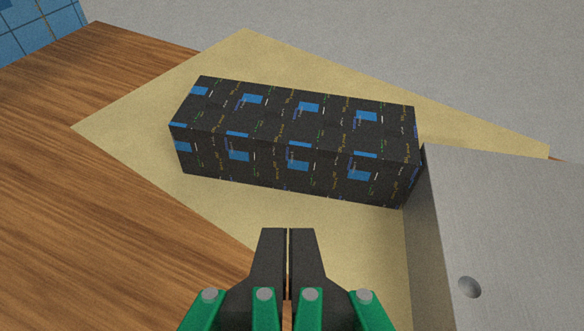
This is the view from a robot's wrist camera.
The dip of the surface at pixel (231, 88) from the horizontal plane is 0 degrees.
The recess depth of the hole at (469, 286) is 0.6 centimetres.
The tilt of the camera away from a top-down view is 41 degrees.
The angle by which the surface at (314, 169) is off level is 90 degrees.
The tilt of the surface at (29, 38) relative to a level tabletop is 90 degrees.
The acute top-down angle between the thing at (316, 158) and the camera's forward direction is 84 degrees.
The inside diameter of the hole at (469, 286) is 1.5 centimetres.
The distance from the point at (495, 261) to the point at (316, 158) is 16.3 centimetres.
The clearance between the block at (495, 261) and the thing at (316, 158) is 0.4 centimetres.
